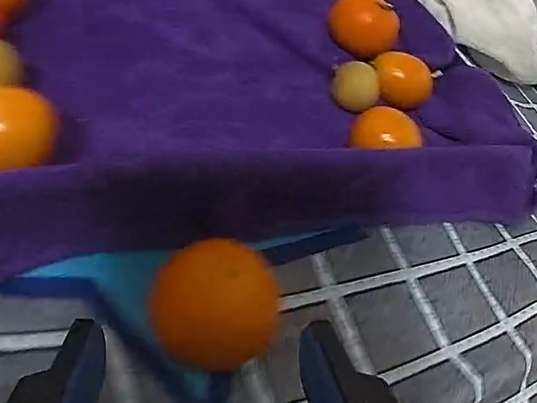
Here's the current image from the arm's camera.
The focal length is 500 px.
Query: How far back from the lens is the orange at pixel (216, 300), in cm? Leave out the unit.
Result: 13.7
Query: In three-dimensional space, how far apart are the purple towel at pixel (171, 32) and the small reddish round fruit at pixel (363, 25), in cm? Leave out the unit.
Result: 11.2
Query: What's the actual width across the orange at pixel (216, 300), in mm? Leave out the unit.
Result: 38
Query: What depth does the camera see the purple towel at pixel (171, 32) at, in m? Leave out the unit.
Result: 0.239
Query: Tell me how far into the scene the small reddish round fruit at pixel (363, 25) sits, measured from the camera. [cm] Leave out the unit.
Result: 26.1
